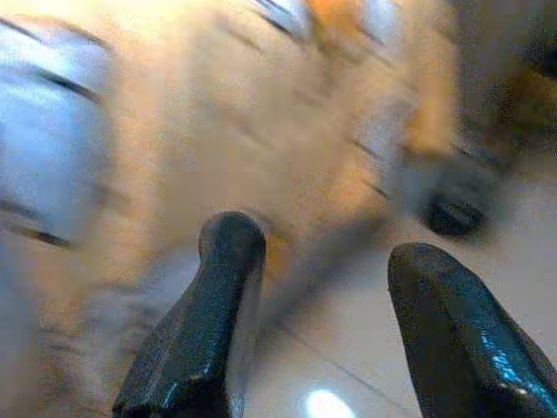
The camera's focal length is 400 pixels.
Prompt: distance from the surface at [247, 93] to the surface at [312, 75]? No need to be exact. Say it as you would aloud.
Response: one hundred sixteen millimetres

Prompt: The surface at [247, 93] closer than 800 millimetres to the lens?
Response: yes

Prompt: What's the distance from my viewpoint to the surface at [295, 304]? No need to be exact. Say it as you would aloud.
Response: eight hundred ten millimetres

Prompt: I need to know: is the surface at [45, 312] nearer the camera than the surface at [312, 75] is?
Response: yes

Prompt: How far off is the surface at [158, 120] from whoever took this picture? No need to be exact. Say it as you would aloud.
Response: three hundred twenty-nine millimetres

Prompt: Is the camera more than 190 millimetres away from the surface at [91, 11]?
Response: yes

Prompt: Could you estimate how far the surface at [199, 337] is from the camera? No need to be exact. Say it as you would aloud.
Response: sixty-two millimetres

